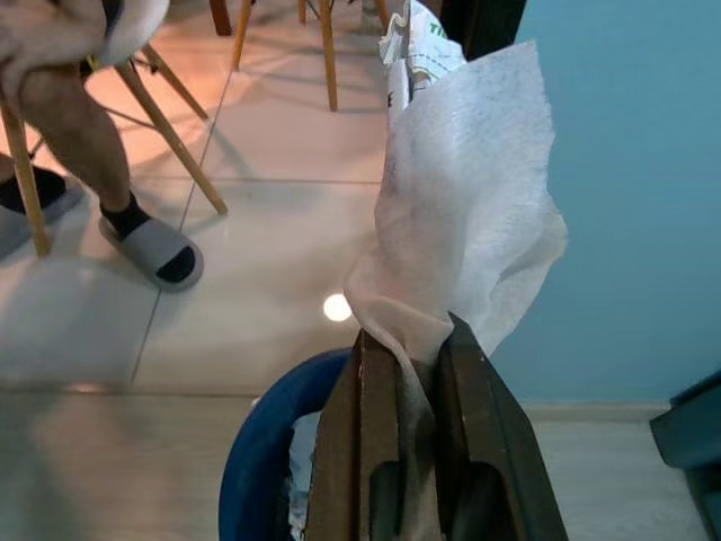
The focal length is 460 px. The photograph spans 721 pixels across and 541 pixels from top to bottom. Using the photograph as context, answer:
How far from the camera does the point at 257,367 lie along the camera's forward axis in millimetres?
808

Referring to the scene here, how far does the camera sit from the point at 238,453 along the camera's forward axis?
439 millimetres

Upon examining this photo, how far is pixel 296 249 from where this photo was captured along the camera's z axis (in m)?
0.94

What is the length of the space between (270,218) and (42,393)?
528 millimetres

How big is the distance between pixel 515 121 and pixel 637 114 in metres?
0.24

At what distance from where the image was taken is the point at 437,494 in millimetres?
76

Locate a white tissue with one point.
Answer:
(469, 193)

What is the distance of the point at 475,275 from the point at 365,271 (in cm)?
2.2

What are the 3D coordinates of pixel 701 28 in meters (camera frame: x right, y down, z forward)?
(0.170, -0.119, 0.230)

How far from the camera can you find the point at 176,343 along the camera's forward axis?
2.723ft

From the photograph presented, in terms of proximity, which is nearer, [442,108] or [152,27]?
[442,108]

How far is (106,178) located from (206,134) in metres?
0.46

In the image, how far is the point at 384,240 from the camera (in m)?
0.09

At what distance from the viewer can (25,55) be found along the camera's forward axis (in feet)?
1.57

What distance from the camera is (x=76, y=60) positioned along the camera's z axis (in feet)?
1.67

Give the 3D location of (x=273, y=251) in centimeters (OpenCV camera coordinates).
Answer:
(-18.3, -2.6, 94.0)

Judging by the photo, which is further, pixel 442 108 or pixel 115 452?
pixel 115 452

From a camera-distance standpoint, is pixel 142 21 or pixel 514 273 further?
pixel 142 21
